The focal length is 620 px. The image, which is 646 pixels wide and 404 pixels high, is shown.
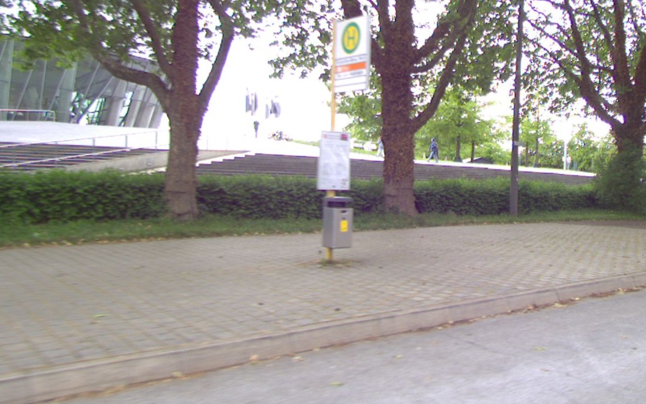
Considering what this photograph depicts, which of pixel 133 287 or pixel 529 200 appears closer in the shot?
pixel 133 287

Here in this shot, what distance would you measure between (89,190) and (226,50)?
456 centimetres

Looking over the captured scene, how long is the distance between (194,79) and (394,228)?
19.1ft

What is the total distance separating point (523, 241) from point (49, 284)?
877 cm

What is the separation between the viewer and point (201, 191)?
49.8 feet

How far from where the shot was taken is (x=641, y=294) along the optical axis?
8.07 metres

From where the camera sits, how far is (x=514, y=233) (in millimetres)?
14153

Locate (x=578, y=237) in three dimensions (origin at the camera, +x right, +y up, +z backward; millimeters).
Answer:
(5697, -766, -13436)

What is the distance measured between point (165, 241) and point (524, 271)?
21.1 ft

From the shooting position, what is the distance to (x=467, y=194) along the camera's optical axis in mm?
20605

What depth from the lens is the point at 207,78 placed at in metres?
14.8

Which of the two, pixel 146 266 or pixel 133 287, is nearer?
pixel 133 287

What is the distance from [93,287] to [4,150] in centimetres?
2009

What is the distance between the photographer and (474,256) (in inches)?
391

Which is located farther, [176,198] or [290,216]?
[290,216]

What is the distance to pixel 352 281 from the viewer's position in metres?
7.60

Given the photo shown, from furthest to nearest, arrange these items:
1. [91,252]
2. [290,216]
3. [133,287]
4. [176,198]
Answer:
1. [290,216]
2. [176,198]
3. [91,252]
4. [133,287]

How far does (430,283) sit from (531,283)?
4.31 feet

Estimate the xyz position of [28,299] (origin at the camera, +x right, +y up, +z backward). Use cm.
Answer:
(-280, -89, -627)

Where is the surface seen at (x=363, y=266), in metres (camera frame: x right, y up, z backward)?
(0.59, -0.87, -8.76)

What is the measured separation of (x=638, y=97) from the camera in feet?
84.6

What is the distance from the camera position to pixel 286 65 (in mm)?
23969

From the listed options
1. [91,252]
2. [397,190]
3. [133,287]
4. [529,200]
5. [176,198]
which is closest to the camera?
[133,287]
